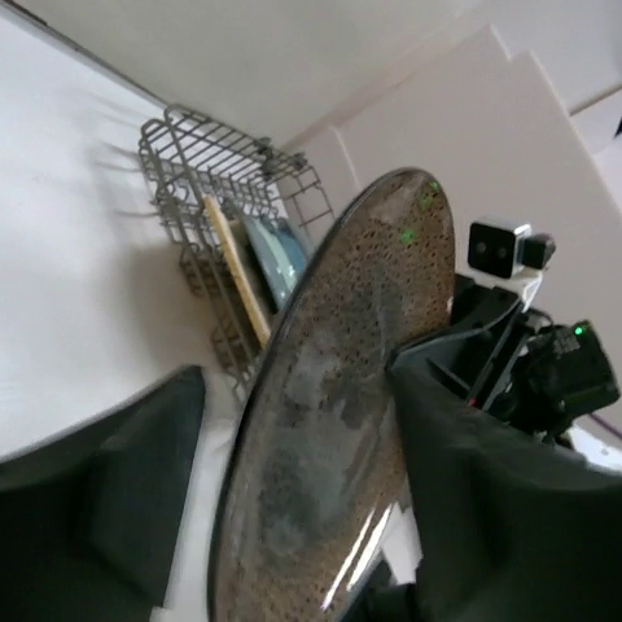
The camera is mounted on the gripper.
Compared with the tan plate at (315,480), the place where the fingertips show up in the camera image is higher.
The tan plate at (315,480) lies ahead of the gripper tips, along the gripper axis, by 0.9 centimeters.
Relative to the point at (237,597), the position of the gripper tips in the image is higher.
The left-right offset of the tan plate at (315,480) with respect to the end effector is 0.5 centimeters to the right.
